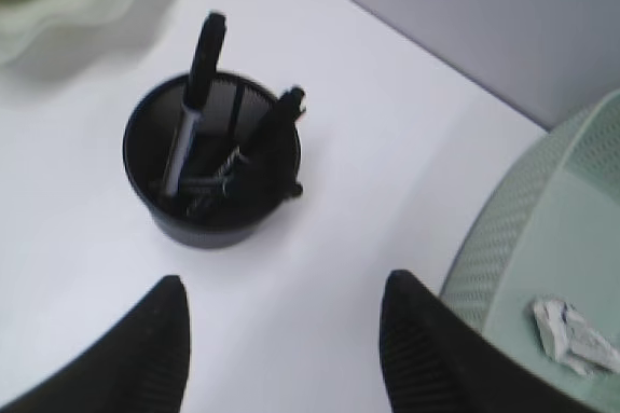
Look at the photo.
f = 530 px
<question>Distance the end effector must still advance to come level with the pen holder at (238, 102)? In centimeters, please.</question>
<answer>18.3cm along the approach axis.</answer>
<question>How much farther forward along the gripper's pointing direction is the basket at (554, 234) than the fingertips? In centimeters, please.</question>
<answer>I'd say 22.9cm.</answer>
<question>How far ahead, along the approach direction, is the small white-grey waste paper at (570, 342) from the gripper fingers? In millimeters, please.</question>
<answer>Around 180mm to go.</answer>
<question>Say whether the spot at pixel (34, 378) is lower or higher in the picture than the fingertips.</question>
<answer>The spot at pixel (34, 378) is lower in the picture.</answer>
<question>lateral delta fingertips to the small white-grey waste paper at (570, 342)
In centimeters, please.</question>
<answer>19.0cm to the right, roughly.</answer>
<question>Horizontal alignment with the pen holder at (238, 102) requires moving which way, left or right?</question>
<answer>I'm going with left.</answer>
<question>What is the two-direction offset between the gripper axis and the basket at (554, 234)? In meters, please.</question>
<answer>Shift 0.191m to the right and 0.102m down.</answer>
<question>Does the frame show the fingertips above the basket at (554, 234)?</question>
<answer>No.</answer>
